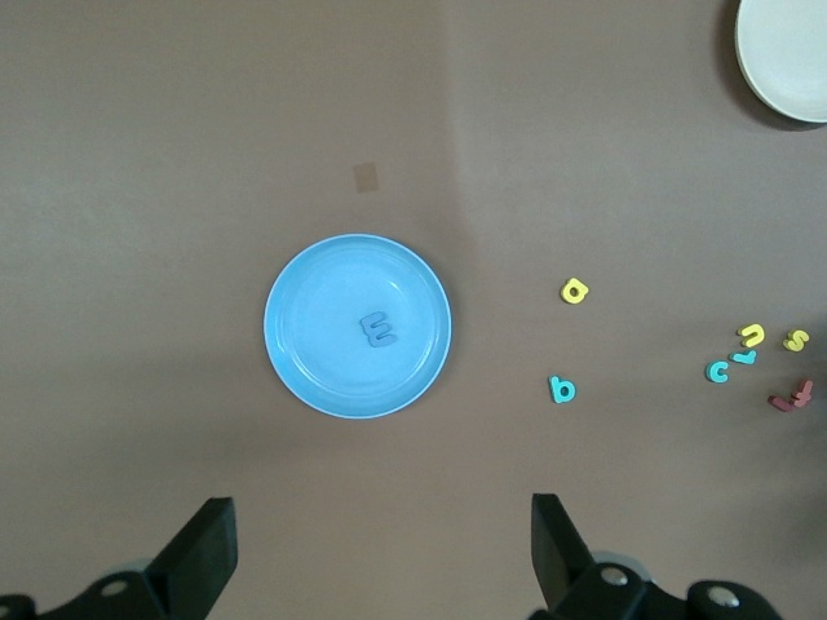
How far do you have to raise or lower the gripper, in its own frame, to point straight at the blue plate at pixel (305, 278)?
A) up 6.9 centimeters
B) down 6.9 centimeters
A) up 6.9 centimeters
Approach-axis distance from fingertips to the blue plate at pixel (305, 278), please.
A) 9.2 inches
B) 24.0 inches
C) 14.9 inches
C) 14.9 inches
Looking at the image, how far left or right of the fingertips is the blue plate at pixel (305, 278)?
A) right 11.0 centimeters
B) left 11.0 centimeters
B) left 11.0 centimeters
